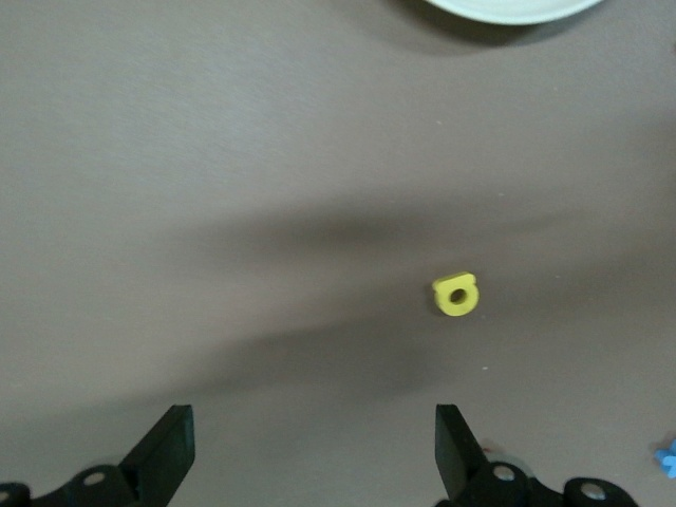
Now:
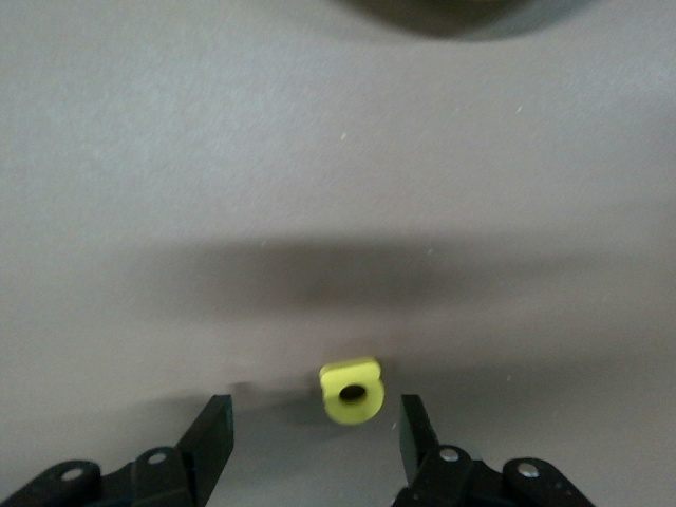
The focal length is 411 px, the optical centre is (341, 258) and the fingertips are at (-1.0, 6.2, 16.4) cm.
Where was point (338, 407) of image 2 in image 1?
[448, 305]
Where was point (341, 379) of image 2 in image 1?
[449, 286]
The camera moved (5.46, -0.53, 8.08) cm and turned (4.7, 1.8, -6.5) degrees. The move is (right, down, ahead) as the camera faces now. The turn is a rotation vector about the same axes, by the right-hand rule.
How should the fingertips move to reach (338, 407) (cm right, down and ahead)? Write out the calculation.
Same point in image 1: (448, 305)
Lens distortion: small
Without the rotation = (448, 305) rotated by (-4.7, -1.8, 6.5) degrees = (428, 350)
Disparity in x = 428 − 338 = 90 px
Pixels from centre = 428 − 341 = 87 px
Depth = (focal length × move right − pixels from centre × move ahead) / disparity = (411 × 5.46 − 87 × 8.08) / 90 = (2244.06 − 702.96) / 90 = 1541.1 / 90 = 17.1 cm
Right of the camera = (x − centre x) × depth / focal length = (338 − 341) × 17.1 / 411 = -0.1 cm
Down from the camera = (y − centre y) × depth / focal length = (407 − 258) × 17.1 / 411 = 6.2 cm
Offset = (right, down, depth) − fingertips = (-0.1, 6.2, 17.1) − (-1.0, 6.2, 16.4) = (0.9, 0.0, 0.7) cm
Between the fingers? maybe
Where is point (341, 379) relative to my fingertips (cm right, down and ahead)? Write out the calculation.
Same point in image 1: (449, 286)
Lens distortion: small
Without the rotation = (449, 286) rotated by (-4.7, -1.8, 6.5) degrees = (431, 331)
Disparity in x = 431 − 341 = 90 px
Pixels from centre = 431 − 341 = 90 px
Depth = (focal length × move right − pixels from centre × move ahead) / disparity = (411 × 5.46 − 90 × 8.08) / 90 = (2244.06 − 727.2) / 90 = 1516.86 / 90 = 16.9 cm
Right of the camera = (x − centre x) × depth / focal length = (341 − 341) × 16.9 / 411 = 0.0 cm
Down from the camera = (y − centre y) × depth / focal length = (379 − 258) × 16.9 / 411 = 5.0 cm
Offset = (right, down, depth) − fingertips = (0.0, 5.0, 16.9) − (-1.0, 6.2, 16.4) = (1.0, -1.2, 0.5) cm
Between the fingers? maybe
